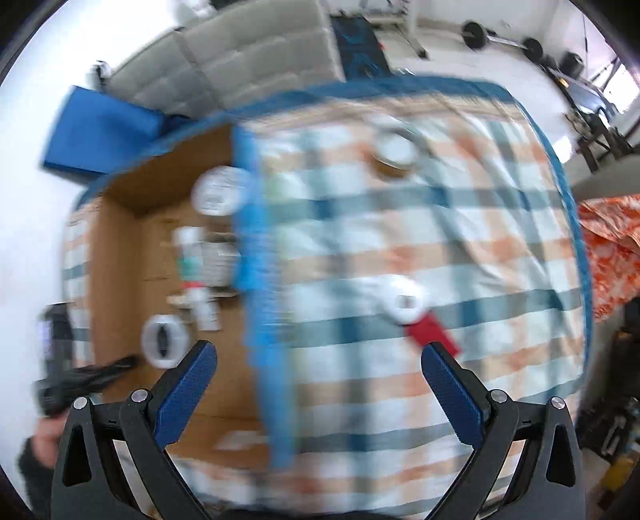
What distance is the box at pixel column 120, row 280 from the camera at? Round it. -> 28 centimetres
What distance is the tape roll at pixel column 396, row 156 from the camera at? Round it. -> 28 centimetres
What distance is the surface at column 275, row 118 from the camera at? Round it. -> 32 centimetres
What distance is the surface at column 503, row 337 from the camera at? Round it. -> 23 centimetres
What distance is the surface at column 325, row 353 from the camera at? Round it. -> 28 centimetres
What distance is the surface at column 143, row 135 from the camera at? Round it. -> 62 centimetres
